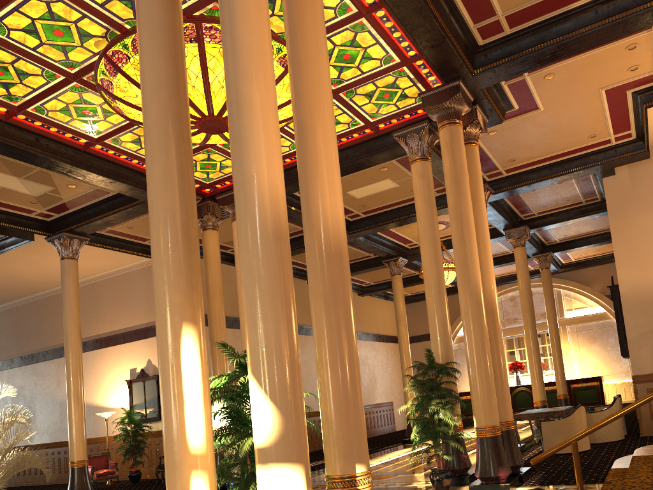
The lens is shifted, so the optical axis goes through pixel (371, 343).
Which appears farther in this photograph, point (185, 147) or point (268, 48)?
point (185, 147)

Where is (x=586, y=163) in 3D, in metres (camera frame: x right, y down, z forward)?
(4.63, -3.90, 12.01)

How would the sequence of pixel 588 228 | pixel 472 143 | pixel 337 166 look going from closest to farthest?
pixel 337 166 < pixel 472 143 < pixel 588 228

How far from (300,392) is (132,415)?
13148mm

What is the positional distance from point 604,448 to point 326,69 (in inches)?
362

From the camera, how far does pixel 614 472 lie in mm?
7098

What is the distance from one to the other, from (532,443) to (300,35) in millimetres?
11067

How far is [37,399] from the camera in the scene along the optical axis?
18360mm

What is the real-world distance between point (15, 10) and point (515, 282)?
21.1 meters

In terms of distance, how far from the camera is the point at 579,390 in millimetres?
20528

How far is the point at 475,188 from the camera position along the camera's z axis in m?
8.81

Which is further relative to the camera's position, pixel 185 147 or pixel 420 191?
pixel 420 191

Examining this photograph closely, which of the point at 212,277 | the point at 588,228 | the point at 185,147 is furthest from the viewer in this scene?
the point at 588,228

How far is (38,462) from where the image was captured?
24.2 ft

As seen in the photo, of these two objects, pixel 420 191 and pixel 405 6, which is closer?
pixel 405 6

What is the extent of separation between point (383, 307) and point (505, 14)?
18.4m

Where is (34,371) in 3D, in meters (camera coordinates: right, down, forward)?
(-11.21, 0.91, 18.52)

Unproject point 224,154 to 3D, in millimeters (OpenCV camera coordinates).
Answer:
(-2668, -3392, 9948)

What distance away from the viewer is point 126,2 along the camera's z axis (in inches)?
244

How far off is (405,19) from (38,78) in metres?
4.87

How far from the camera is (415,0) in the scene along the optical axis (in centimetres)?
631

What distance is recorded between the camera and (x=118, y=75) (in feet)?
23.2

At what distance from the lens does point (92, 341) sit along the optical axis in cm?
1718
